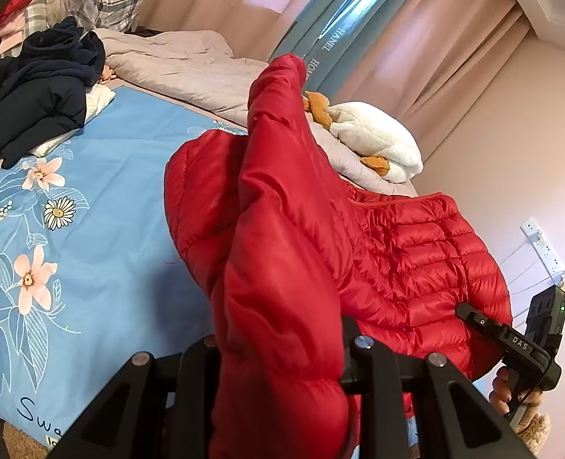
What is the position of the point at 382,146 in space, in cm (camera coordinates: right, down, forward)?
(39.6, -33.3, 87.8)

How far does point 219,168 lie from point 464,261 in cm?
26.9

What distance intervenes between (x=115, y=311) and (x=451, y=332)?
37.2 cm

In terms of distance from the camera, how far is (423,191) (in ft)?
5.028

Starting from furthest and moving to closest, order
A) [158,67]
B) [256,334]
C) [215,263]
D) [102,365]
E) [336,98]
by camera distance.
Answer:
[336,98], [158,67], [102,365], [215,263], [256,334]

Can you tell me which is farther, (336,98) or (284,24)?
(336,98)

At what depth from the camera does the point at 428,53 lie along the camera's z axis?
3.358 feet

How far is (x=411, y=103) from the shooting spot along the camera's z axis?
4.197ft

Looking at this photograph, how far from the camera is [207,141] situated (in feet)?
0.359

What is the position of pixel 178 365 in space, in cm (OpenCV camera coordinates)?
(-3.6, 4.6, 6.9)

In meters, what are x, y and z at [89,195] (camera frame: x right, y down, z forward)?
(-0.300, -0.055, 0.288)

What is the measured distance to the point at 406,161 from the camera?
2.951 ft

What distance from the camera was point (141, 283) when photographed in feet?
0.855

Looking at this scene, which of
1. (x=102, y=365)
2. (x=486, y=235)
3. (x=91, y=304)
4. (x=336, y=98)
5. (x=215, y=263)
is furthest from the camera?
(x=336, y=98)

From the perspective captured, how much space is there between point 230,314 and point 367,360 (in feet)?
0.154

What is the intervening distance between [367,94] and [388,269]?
1.442 metres

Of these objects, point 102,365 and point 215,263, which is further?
point 102,365

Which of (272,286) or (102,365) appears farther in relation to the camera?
(102,365)

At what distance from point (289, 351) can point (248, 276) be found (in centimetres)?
2.3

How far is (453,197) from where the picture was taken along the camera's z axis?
1.279 meters

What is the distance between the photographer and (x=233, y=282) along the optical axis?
2.55 inches

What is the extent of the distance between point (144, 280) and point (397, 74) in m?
1.620

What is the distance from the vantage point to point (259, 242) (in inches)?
2.66
